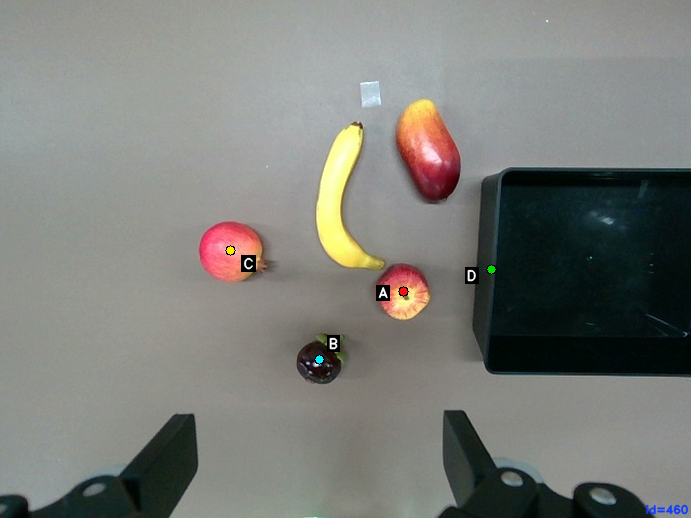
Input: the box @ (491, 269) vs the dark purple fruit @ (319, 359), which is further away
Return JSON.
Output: {"result": "dark purple fruit"}
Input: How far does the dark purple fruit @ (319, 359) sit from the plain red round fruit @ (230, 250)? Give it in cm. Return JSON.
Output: {"result_cm": 18.3}
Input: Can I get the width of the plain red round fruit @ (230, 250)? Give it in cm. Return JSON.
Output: {"result_cm": 8.0}
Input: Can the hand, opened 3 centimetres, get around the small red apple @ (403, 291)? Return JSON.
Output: {"result": false}
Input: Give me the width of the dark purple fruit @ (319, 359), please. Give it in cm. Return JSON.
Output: {"result_cm": 6.3}
